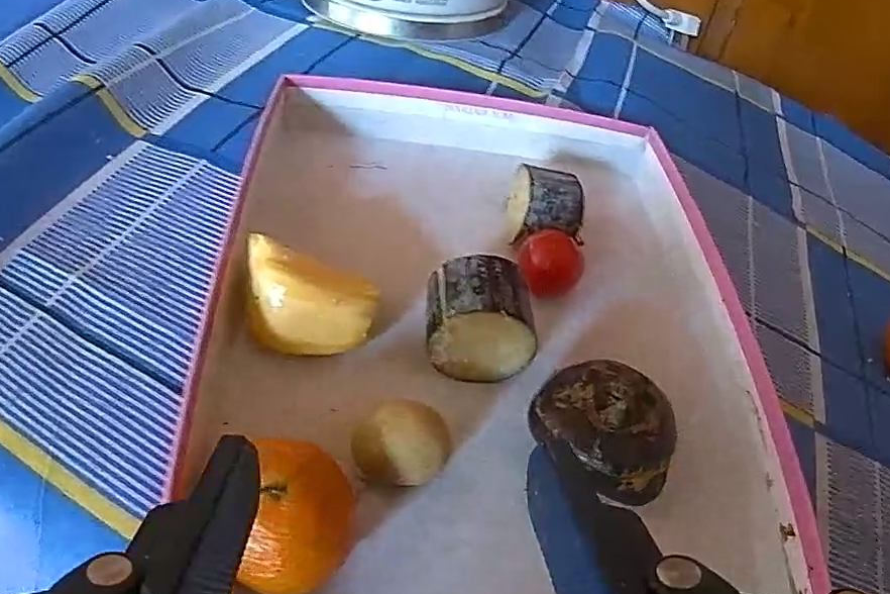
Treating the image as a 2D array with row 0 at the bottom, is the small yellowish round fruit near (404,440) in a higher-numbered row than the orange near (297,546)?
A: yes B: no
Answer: A
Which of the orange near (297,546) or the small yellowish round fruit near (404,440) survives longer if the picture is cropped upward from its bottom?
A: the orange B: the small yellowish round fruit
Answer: B
